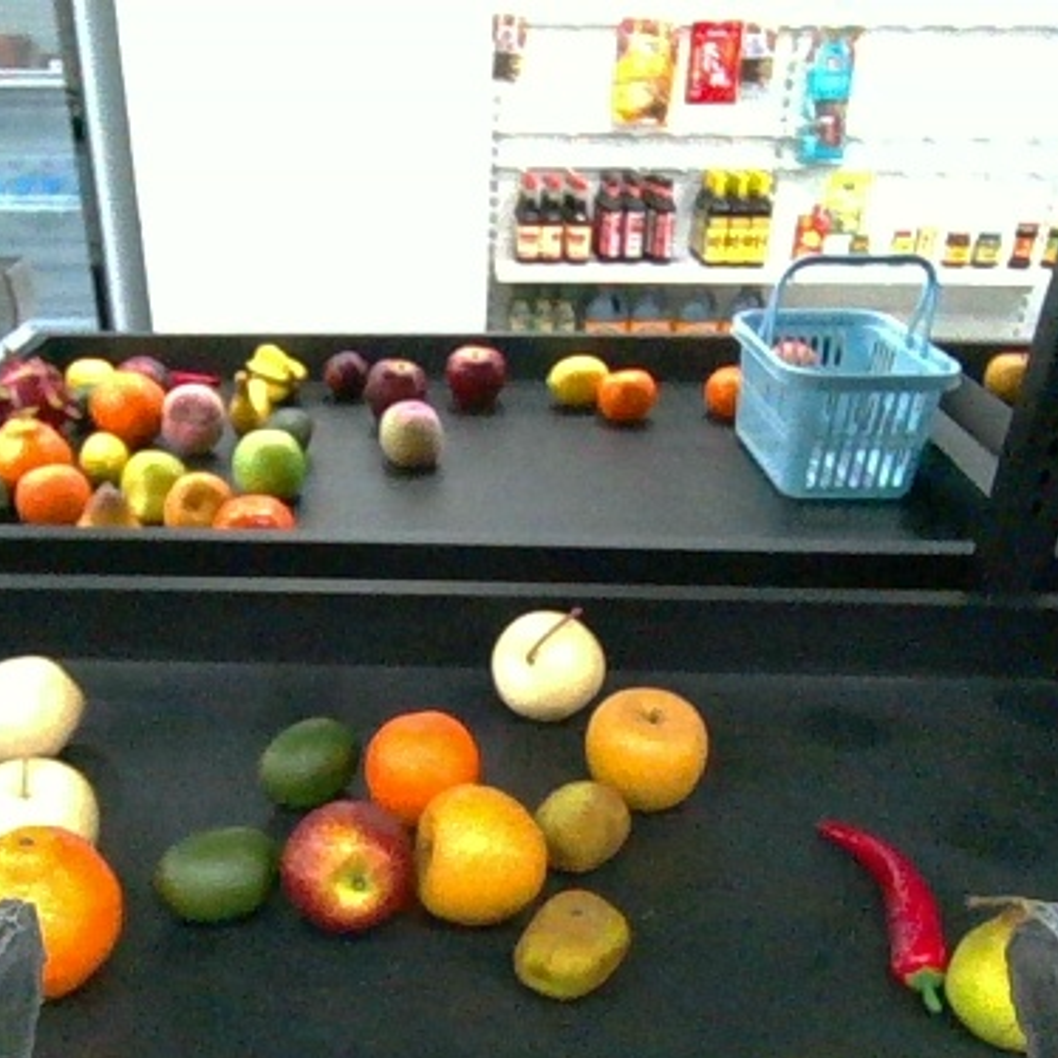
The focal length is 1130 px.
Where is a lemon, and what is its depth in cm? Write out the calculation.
Position in the image: (980, 991)
Edges: (985, 923), (985, 1039)
Size in pixels = 1039 - 923 = 116 px
True size ≈ 6.3 cm
Depth = focal length * true size / size in pixels = 1130 * 6.3 / 116 = 61.4 cm
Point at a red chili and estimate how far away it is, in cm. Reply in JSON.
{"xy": [917, 940], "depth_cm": 65.8}
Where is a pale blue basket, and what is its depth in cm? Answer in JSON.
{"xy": [835, 431], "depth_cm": 132.8}
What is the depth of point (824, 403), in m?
1.307
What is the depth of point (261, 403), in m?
1.554
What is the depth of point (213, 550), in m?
1.043
